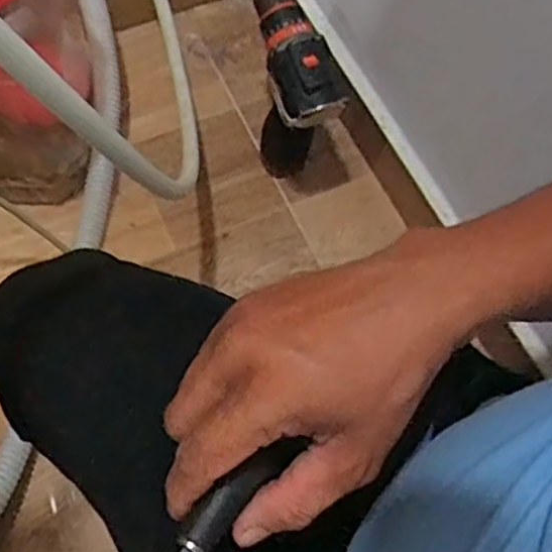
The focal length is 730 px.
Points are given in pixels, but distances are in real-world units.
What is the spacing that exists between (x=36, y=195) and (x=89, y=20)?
20.7 cm

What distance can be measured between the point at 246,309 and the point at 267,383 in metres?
0.043

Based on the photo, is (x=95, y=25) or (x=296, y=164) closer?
(x=95, y=25)

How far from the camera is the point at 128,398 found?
55.8cm

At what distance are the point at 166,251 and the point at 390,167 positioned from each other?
0.276 m

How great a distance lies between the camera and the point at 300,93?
2.349ft

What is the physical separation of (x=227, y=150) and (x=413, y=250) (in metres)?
0.580

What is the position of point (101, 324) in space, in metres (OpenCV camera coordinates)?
(-0.138, 0.038, 0.565)

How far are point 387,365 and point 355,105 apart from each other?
0.608 m

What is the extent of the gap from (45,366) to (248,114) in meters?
0.493

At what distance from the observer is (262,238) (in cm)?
87.3

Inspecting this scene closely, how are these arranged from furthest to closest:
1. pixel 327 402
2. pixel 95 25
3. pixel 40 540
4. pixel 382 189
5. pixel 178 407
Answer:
1. pixel 382 189
2. pixel 95 25
3. pixel 40 540
4. pixel 178 407
5. pixel 327 402

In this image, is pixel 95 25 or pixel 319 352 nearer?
pixel 319 352

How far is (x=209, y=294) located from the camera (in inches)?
22.62

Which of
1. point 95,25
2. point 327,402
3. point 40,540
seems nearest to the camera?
point 327,402

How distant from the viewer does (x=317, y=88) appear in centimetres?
72.8

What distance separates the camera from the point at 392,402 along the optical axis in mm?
308

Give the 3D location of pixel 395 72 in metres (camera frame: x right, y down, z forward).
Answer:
(0.124, -0.217, 0.789)

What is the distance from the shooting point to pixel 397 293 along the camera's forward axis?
322 millimetres

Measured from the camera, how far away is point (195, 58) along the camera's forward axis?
939 mm

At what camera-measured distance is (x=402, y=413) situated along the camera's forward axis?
315 millimetres

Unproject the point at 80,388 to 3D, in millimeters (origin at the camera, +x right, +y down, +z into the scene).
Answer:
(-154, 88, 562)

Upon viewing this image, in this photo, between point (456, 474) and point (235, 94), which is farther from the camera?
point (235, 94)
